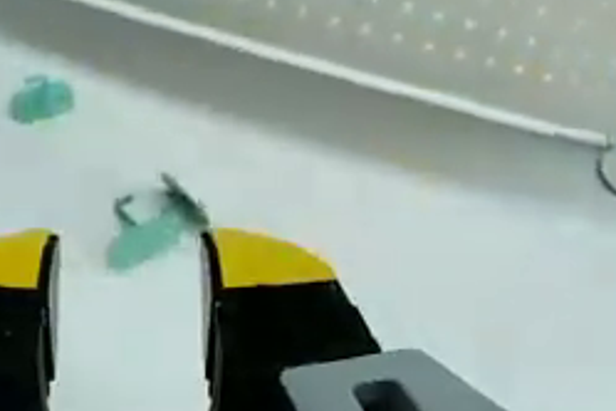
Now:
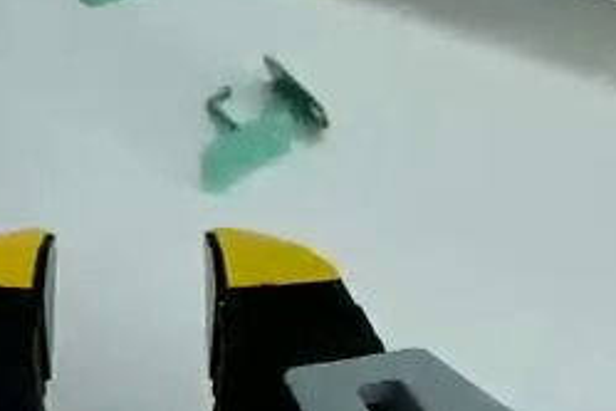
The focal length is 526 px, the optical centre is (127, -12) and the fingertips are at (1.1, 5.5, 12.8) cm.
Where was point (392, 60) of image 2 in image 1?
[269, 175]
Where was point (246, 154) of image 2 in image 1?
[143, 245]
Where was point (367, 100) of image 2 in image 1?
[249, 207]
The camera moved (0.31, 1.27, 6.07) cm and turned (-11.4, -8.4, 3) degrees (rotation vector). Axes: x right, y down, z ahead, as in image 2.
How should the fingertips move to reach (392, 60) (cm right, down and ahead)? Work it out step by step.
Match in image 1: (269, 175)
Lens distortion: too large to triangulate
Depth ≈ 24.1 cm
Right of the camera ≈ 13.4 cm
Down from the camera ≈ 3.7 cm
Offset = (right, down, depth) - fingertips = (13.4, 3.7, 24.1) - (1.1, 5.5, 12.8) = (12.3, -1.8, 11.3) cm
Would closing now pinch that exact spot? no
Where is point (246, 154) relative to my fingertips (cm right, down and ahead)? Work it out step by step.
Match in image 1: (143, 245)
Lens distortion: too large to triangulate
Depth ≈ 21.1 cm
Right of the camera ≈ 5.0 cm
Down from the camera ≈ 7.0 cm
Offset = (right, down, depth) - fingertips = (5.0, 7.0, 21.1) - (1.1, 5.5, 12.8) = (3.9, 1.5, 8.3) cm
Would closing now pinch that exact spot? no
